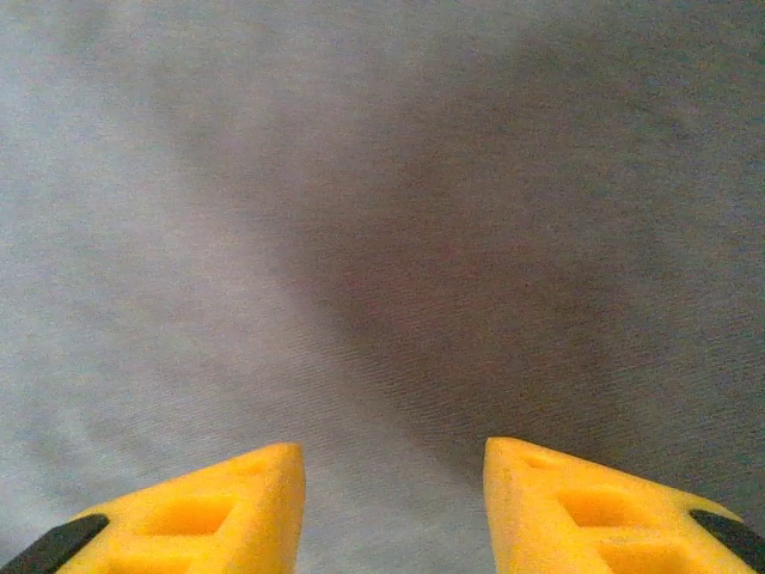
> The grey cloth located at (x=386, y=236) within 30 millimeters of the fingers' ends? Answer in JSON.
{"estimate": false}
